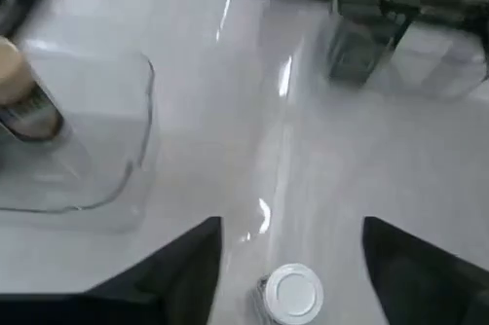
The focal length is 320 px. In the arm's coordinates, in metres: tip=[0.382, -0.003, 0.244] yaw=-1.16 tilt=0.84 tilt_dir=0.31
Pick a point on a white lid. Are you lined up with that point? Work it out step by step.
White lid: pixel (294, 290)
Where the gripper would land, going straight down: (252, 306)
Gap right in the image ≈ 0.026 m
Gap up in the image ≈ 0.002 m
Image right, in the arm's axes = (cos(yaw), sin(yaw)) = (cos(-1.16), sin(-1.16)) = (0.399, -0.917)
Image up, in the arm's axes = (-sin(yaw), cos(yaw)) = (0.917, 0.399)
Move = gap right × image right + gap up × image up = 0.026 × (0.399, -0.917) + 0.002 × (0.917, 0.399) = (0.012, -0.023) m
Target = tip + move = (0.382, -0.003) + (0.012, -0.023) = (0.394, -0.026) m
Length of the move = √(0.012² + (-0.023)²) = 0.026 m
Lined up (within 0.02 m)? 0.026 ≥ 0.02, so no
